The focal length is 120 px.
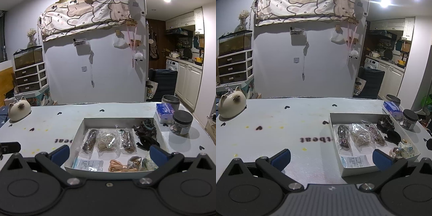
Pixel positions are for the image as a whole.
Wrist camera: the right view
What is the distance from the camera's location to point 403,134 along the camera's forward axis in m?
0.455

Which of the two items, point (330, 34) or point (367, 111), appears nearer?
point (367, 111)

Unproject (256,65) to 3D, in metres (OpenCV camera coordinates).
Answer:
(-0.722, -0.472, 1.127)

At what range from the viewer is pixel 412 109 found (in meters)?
1.658

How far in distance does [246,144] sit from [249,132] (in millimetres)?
70

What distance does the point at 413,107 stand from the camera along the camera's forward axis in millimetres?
1636

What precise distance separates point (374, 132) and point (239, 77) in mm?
1169

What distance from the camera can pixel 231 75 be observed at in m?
0.899

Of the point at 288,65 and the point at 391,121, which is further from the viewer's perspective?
the point at 288,65

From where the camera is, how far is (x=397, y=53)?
2.447 m

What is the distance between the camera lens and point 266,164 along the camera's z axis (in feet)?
0.259

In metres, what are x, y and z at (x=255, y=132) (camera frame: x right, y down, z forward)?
(-0.285, 0.094, 0.447)

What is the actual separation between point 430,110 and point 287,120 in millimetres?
2029

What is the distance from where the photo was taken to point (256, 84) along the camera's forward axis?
4.048 ft

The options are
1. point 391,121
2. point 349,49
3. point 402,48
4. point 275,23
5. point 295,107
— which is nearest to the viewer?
point 391,121

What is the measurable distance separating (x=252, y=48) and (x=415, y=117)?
1479 mm

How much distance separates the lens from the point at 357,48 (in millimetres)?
1190
